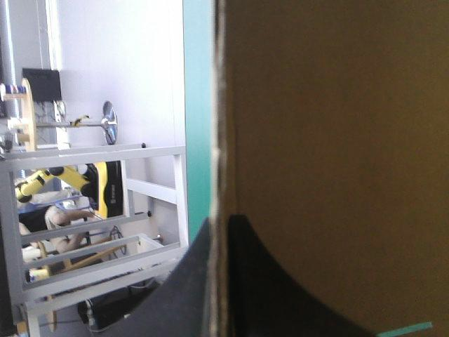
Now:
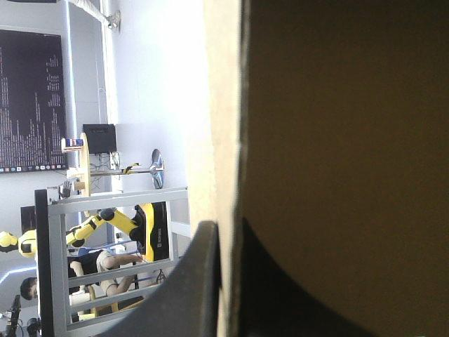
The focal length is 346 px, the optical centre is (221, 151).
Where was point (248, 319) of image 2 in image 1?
on the gripper
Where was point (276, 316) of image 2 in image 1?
on the gripper
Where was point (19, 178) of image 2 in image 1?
out of view
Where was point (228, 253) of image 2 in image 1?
moved
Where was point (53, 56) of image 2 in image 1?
out of view
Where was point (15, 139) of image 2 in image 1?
out of view
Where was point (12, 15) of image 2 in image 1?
out of view
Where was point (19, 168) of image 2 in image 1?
out of view
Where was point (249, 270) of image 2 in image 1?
on the gripper
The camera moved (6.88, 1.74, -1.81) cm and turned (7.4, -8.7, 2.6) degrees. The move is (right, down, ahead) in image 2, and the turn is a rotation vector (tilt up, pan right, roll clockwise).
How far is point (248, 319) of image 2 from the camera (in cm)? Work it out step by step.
Same point in image 1: it moves with the camera, so can't triangulate
Estimated depth ≈ 6.3 cm
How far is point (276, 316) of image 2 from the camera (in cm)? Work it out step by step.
Same point in image 1: it moves with the camera, so can't triangulate
Estimated depth ≈ 6.3 cm
